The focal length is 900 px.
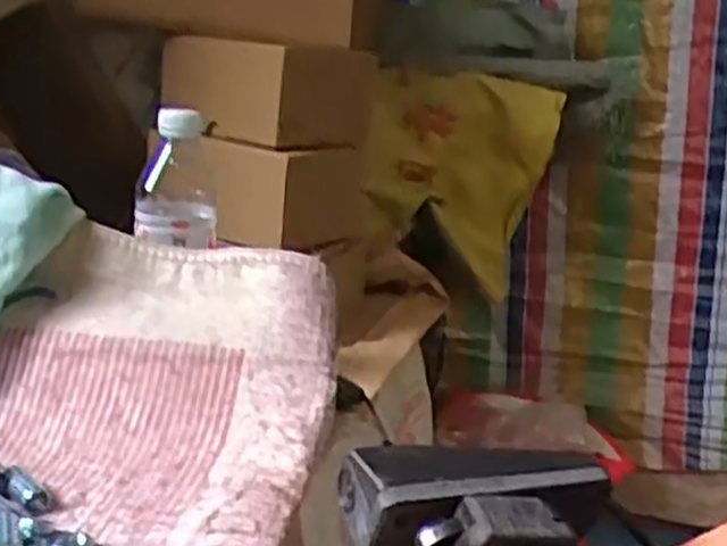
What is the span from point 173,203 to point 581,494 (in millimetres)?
516

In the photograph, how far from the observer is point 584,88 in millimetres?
1208

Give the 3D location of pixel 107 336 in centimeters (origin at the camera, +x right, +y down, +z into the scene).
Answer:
(-15.4, 3.8, 54.7)

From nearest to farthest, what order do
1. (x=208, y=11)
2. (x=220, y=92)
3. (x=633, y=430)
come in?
(x=220, y=92) < (x=208, y=11) < (x=633, y=430)

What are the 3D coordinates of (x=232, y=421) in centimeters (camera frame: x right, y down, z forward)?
(-7.6, 8.6, 52.3)

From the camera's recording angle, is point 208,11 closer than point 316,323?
No

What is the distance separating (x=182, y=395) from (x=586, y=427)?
916 mm

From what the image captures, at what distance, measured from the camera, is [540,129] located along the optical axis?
116.8 centimetres

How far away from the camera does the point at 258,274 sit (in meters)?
0.59

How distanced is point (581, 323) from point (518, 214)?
8.91 inches

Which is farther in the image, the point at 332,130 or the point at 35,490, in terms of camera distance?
the point at 332,130

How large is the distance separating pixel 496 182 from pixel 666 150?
27.7cm

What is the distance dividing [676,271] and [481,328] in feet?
0.98

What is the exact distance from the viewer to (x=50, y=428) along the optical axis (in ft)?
1.72

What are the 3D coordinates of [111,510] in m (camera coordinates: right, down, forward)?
(-0.126, 0.118, 0.454)

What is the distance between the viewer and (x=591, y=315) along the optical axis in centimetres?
136.5

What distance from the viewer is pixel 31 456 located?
1.664ft

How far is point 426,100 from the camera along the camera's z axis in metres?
1.14

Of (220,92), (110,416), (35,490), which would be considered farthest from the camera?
(220,92)

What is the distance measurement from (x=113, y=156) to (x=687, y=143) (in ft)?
2.58

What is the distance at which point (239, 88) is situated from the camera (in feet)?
2.76

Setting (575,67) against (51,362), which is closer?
(51,362)

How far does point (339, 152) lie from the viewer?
2.943ft
